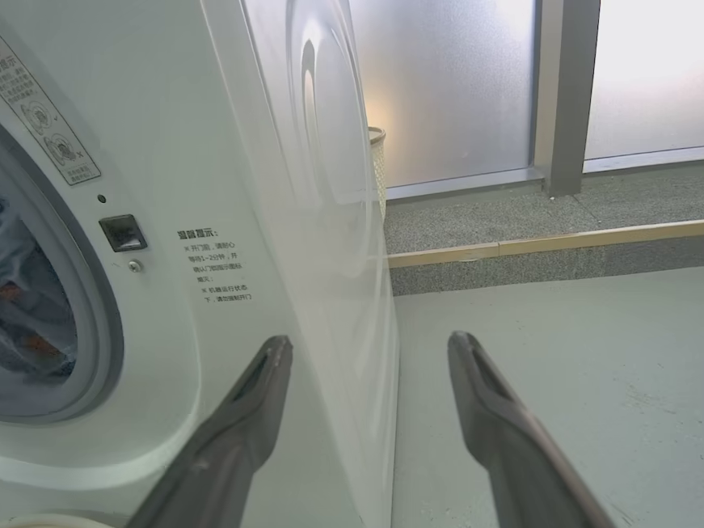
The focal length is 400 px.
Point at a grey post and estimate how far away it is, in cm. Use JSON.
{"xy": [566, 88], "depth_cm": 91.2}
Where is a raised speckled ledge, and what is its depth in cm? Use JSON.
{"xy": [485, 215], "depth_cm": 102.1}
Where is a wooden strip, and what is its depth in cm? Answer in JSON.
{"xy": [663, 230], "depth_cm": 85.2}
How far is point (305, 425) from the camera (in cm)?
29.0
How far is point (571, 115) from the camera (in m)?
0.942
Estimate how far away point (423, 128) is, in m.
1.086
